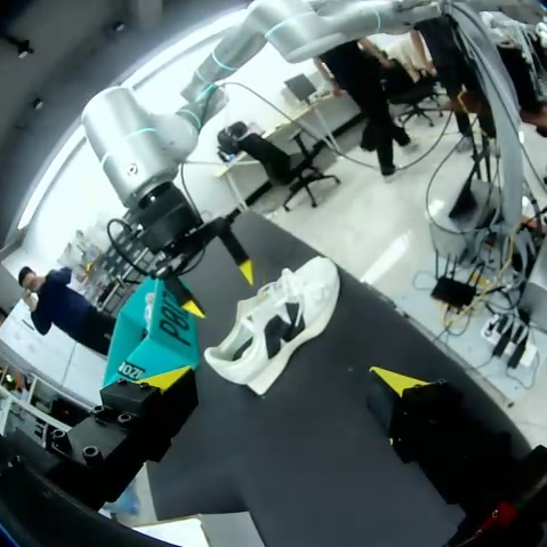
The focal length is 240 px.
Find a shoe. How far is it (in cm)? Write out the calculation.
Position in the image: (290, 312)
Edge pixels: (224, 377), (332, 263)
Size in pixels = sqrt((332 - 224)^2 + (377 - 263)^2) = 157 px
Physical size: about 27.6 cm
Distance = focal length * physical size / size in pixels = 240 * 27.6 / 157 = 42.2 cm
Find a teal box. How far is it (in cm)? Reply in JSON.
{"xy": [143, 353], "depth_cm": 47.7}
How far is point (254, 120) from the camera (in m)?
2.78
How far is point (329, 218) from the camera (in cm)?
205.2
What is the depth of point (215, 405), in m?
0.45
